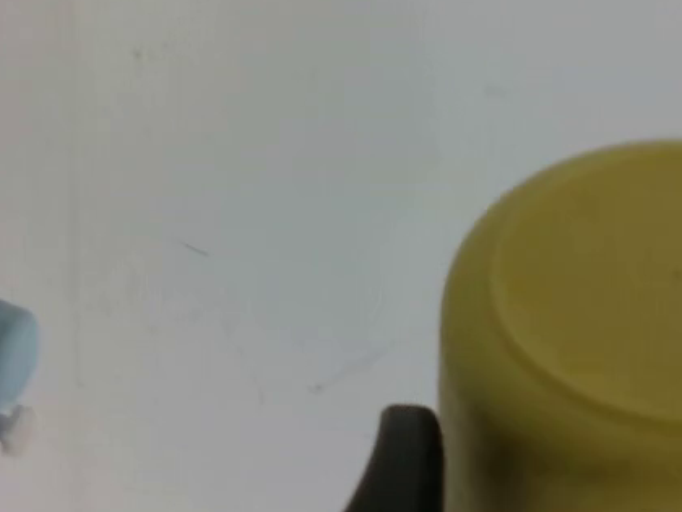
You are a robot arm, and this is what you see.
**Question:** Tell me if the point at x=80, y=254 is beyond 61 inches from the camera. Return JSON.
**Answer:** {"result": false}

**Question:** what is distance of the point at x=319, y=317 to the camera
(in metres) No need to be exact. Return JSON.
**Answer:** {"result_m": 0.74}

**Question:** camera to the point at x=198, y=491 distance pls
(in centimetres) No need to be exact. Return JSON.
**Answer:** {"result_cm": 88}

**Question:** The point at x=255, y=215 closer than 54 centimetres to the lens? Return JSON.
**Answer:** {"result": false}

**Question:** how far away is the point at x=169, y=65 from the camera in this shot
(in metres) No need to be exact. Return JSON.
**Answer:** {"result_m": 0.66}

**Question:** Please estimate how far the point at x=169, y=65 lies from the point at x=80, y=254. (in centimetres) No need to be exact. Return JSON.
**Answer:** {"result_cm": 19}

